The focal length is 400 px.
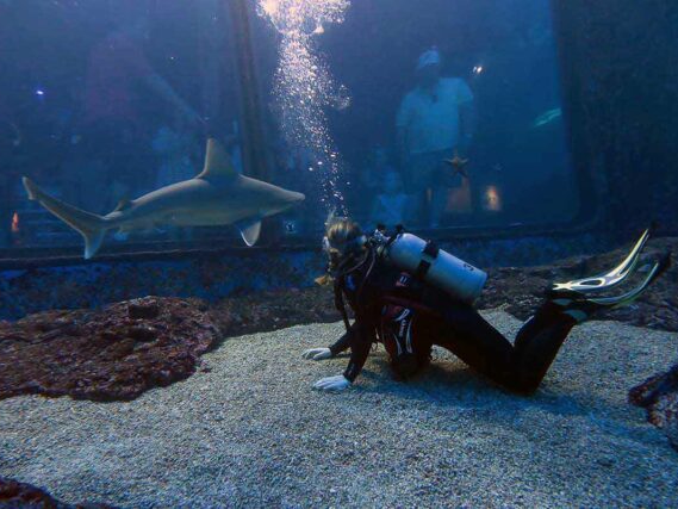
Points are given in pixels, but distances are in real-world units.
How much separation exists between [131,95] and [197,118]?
3.23 m

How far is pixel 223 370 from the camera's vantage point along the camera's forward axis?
3.43 meters

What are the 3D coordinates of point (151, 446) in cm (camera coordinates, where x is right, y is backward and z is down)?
(-103, -223, 106)

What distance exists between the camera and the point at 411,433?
2.25 meters

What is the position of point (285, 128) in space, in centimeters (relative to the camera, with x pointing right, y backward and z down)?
(-129, -968, -303)

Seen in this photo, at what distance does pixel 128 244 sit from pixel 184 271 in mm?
2053

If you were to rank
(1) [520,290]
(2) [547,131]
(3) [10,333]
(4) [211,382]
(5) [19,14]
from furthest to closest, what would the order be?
(2) [547,131]
(5) [19,14]
(1) [520,290]
(3) [10,333]
(4) [211,382]

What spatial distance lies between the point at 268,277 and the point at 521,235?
4822mm

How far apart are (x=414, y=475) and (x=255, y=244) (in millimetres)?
5046

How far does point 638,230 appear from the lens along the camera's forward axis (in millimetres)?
8095

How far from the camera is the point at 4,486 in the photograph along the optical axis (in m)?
1.86

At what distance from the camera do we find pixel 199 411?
265 centimetres

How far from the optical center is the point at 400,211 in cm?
1523

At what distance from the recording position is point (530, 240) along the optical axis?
25.4ft

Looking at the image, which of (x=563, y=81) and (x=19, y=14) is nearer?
(x=563, y=81)

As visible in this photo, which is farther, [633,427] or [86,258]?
[86,258]

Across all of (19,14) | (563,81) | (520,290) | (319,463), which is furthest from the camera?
(19,14)

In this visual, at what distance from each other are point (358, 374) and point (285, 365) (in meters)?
0.79

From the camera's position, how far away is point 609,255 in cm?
574

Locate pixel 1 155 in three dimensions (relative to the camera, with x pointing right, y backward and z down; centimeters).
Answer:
(-986, -1188, -289)

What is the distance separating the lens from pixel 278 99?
31.1ft

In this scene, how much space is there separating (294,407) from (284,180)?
620cm

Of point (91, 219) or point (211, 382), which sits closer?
point (211, 382)
